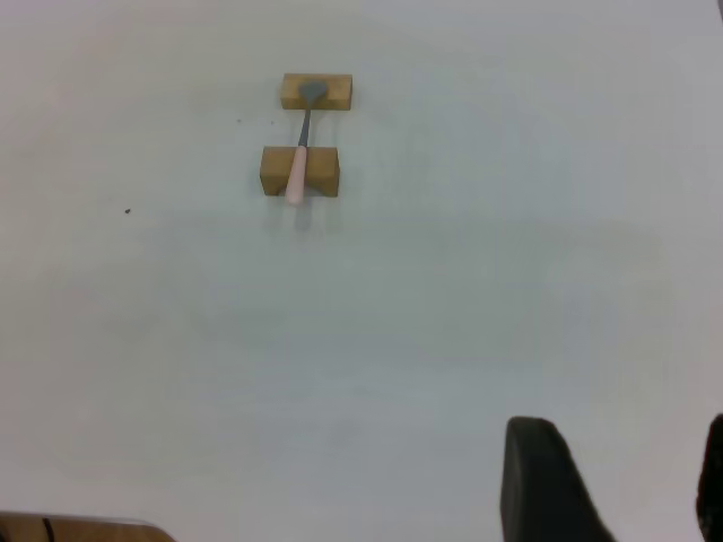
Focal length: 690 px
For this image, determine the depth of the spot at pixel (591, 54). Give it in mm. Leave out the unit. Answer: 635
For this image, determine the depth of the spot at pixel (662, 501). Give it in mm. Leave out the unit. Answer: 443
For this image, determine the depth of the spot at pixel (700, 418). Give it in mm. Leave out the unit. Answer: 469
For this image, determine the depth of the spot at pixel (119, 516). Give it in mm. Leave out the unit. Answer: 447
For this image, determine the depth of the spot at pixel (513, 141). Give it in mm. Leave out the unit. Answer: 589
For this image, determine the depth of the spot at pixel (556, 261). Give it in mm. Leave out the unit. Answer: 532
